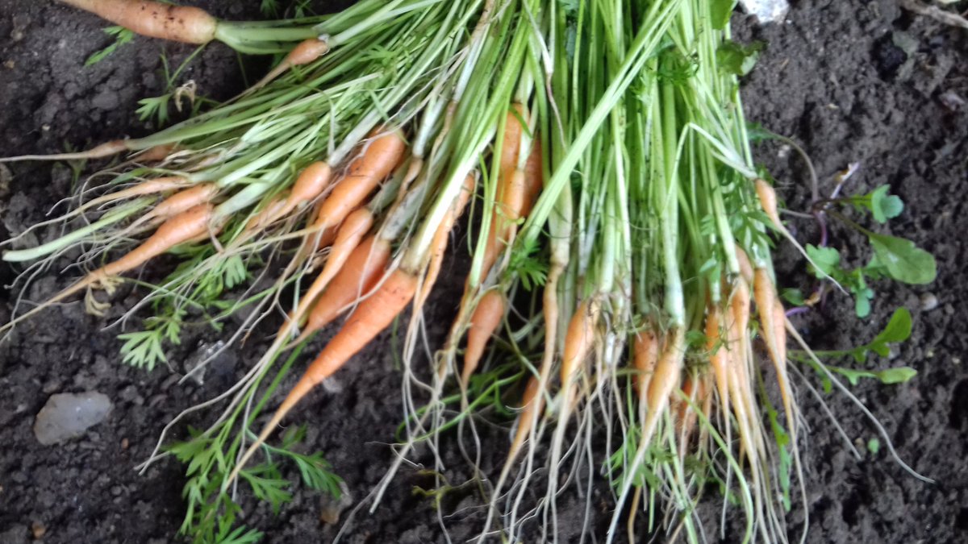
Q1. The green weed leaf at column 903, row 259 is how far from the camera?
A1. 50.4 centimeters

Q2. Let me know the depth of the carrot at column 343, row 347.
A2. 48.5 centimeters

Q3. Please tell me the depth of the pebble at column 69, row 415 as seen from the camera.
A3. 47.7 centimeters

